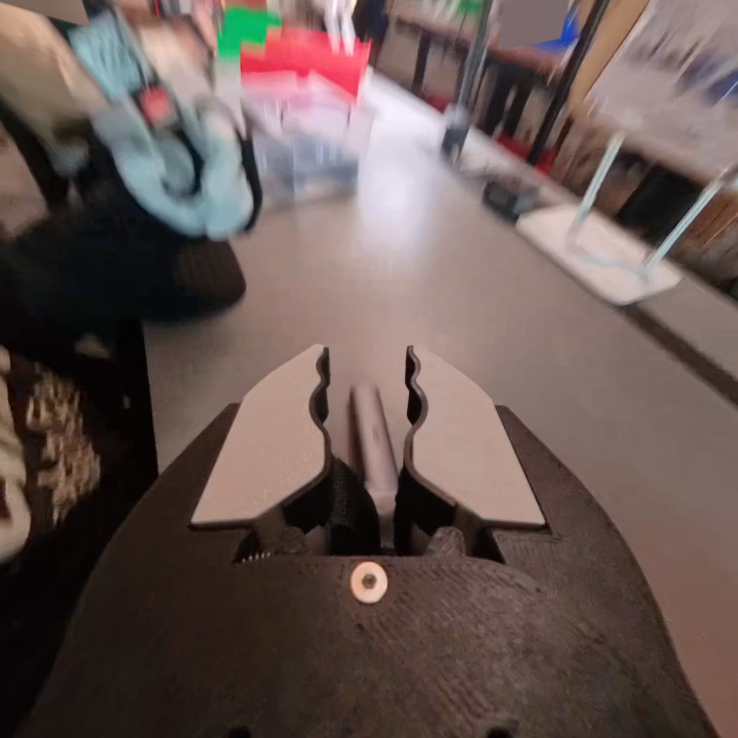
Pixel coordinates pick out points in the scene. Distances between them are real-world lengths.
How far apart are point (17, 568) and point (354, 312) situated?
342 millimetres

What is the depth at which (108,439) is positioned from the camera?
11.23 inches

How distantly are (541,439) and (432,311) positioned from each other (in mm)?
188

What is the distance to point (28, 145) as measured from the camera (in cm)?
77.1

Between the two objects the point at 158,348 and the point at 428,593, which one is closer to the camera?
the point at 428,593

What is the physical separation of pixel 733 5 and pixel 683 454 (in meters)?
0.456

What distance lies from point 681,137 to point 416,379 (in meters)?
0.501

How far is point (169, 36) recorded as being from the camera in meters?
0.686

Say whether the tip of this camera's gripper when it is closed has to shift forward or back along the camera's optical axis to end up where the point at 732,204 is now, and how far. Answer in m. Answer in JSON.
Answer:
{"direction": "forward", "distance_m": 1.686}

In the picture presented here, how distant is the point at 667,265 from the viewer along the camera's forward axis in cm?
49.5

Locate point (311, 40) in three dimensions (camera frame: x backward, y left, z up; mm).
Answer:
(-831, 153, 882)

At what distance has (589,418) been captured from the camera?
32.0 cm

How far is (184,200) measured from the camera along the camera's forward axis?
23.2 centimetres

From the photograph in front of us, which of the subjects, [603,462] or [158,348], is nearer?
[603,462]

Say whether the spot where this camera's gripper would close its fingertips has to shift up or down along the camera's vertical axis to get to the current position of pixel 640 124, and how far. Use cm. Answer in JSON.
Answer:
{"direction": "up", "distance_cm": 29.5}

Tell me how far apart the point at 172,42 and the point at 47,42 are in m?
0.232

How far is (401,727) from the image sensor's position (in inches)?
1.46

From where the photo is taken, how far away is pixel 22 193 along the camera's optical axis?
5.597 ft

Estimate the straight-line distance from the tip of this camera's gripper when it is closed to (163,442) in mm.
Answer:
223

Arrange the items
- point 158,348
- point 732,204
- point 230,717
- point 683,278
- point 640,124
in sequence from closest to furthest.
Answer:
1. point 230,717
2. point 158,348
3. point 640,124
4. point 683,278
5. point 732,204

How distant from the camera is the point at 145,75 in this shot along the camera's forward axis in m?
0.233

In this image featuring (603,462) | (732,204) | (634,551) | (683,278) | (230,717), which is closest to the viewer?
(230,717)

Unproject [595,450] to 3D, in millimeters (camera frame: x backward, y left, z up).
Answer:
(-299, -219, -79)

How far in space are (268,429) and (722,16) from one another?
0.597 metres

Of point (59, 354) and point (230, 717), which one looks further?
point (59, 354)

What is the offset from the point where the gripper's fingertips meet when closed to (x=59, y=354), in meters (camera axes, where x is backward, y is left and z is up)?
(-0.178, 0.323, 0.007)

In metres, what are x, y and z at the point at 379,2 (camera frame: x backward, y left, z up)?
(-3.170, -0.108, 3.757)
